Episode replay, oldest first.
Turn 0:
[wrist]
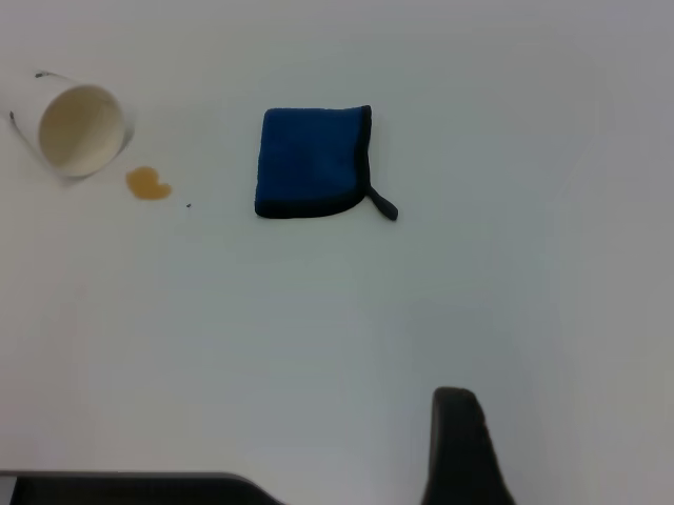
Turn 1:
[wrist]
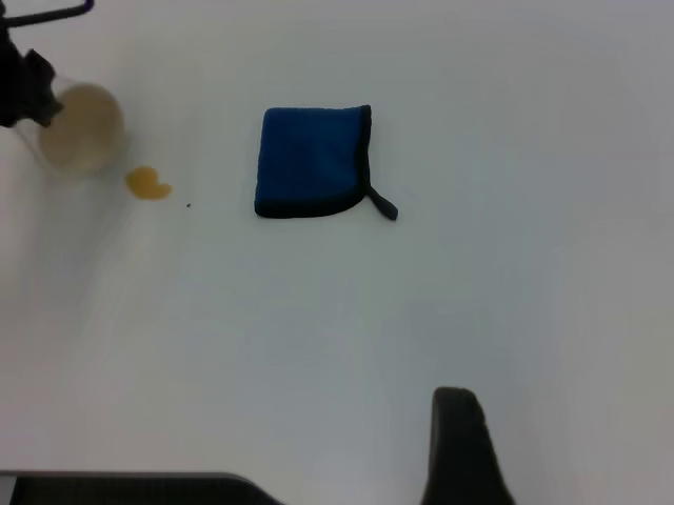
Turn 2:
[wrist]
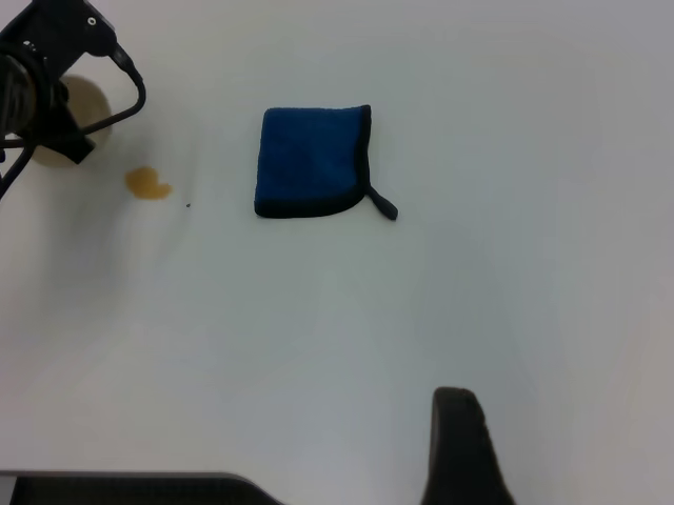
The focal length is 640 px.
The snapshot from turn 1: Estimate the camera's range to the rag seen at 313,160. 0.602 meters
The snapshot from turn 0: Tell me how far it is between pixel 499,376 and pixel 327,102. 0.329 meters
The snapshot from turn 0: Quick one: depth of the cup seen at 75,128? 0.623 meters
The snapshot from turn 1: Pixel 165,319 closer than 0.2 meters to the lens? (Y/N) N
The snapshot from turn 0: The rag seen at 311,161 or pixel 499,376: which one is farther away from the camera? the rag seen at 311,161
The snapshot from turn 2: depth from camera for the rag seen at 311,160 0.602 meters
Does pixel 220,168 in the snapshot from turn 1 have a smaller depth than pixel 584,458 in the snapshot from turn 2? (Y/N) N
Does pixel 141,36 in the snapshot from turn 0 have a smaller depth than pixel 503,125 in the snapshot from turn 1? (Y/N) N
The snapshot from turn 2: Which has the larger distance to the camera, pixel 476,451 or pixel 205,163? pixel 205,163
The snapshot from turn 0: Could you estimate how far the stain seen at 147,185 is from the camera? 0.617 meters
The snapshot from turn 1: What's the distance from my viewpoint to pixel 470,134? 0.624 meters
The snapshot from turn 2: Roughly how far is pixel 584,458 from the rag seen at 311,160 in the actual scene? 0.339 meters
